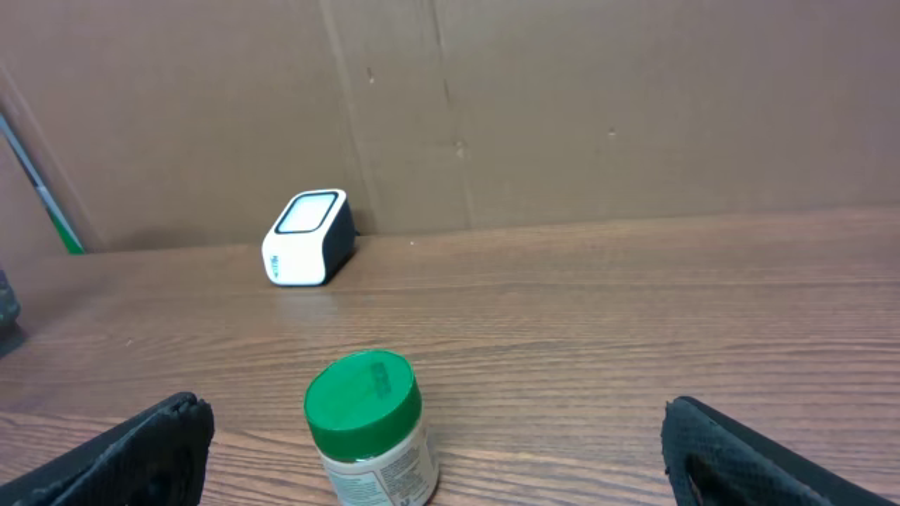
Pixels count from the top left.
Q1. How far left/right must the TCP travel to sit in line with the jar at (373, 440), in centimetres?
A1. Left 3.9 cm.

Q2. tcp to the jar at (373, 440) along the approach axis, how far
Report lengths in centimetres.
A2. 10.6 cm.

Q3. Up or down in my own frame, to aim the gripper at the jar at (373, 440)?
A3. Down.

